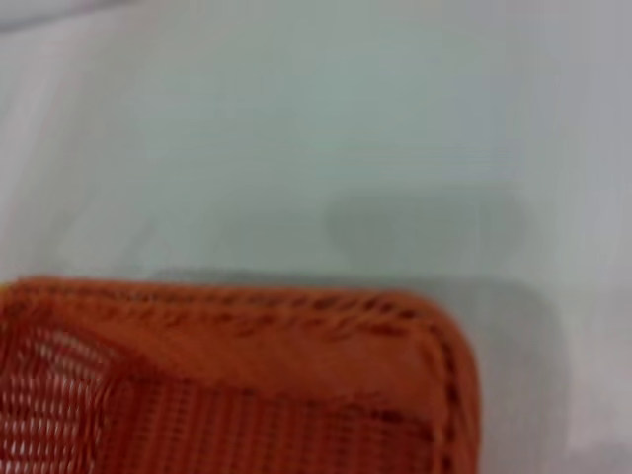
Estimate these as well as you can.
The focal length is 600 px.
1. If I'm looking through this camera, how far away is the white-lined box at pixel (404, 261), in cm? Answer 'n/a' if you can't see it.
n/a
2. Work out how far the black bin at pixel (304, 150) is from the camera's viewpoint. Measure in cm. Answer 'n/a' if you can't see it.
n/a
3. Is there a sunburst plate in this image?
No.
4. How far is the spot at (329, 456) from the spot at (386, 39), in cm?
About 26.3 cm.
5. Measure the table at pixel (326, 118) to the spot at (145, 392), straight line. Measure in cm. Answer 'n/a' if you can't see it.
About 21.4 cm.
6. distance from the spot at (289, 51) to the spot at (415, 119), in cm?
About 11.6 cm.
